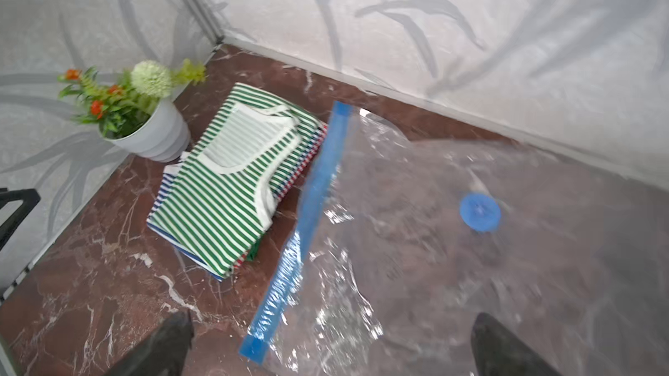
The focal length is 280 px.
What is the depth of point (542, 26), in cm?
35.1
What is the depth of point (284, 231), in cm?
47.3
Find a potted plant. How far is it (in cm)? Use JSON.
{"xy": [135, 115], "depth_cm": 51.5}
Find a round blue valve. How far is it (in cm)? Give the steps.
Location: (479, 210)
Endpoints: (472, 228), (488, 196)
Size in the image = √((488 − 472)² + (228 − 196)²) = 36 px
Actual size ≈ 5.3 cm
Depth = focal length × actual size ÷ size in the image = 280 × 5.3 ÷ 36 = 41.2 cm
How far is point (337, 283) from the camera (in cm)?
41.7
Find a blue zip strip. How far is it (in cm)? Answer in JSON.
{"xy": [263, 327], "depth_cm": 41.4}
